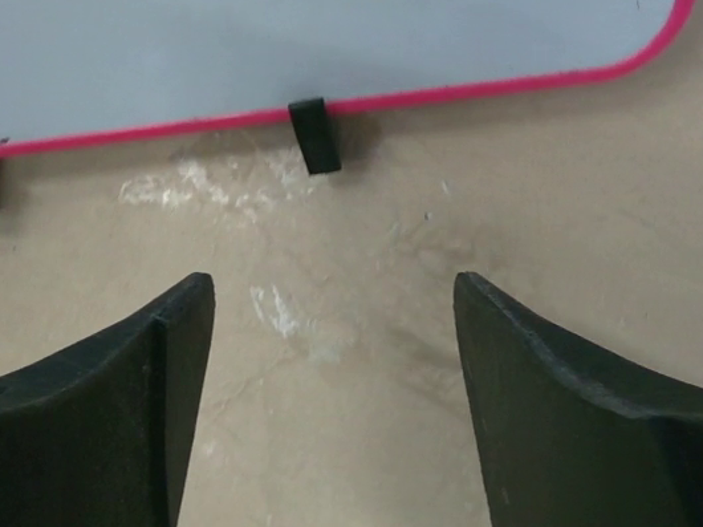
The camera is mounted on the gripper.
Question: With respect to the gripper, is the whiteboard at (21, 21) located on the left or on the right?
Answer: Left

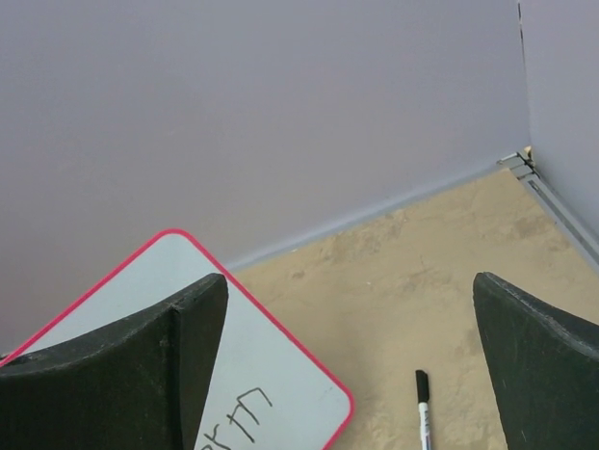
Question: With respect to the gripper, is the whiteboard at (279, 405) located on the left or on the right?
Answer: Left

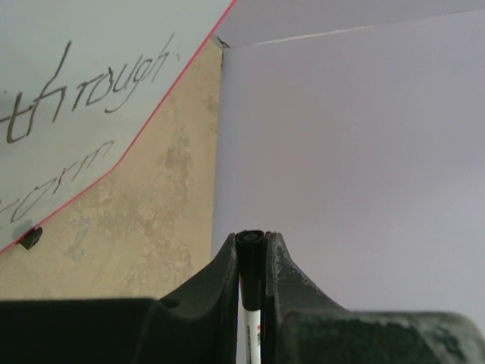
Question: With respect to the gripper, is the whiteboard at (67, 68) located on the left or on the right?
Answer: Left

